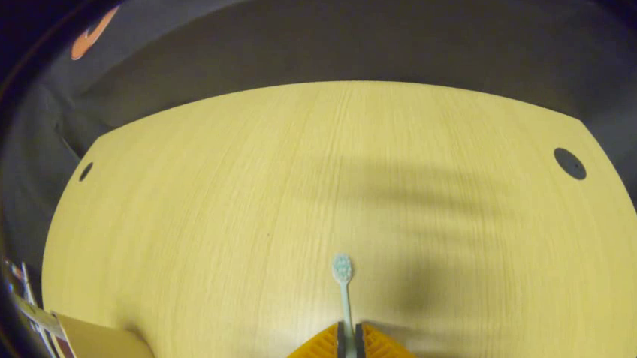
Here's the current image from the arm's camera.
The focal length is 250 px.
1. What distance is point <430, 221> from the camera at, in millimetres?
163 mm
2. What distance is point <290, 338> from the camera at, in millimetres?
128 mm
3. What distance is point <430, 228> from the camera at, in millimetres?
159 mm
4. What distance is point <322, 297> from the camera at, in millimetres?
143 mm
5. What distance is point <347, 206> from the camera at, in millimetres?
184 mm
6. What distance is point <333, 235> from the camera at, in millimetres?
171 mm
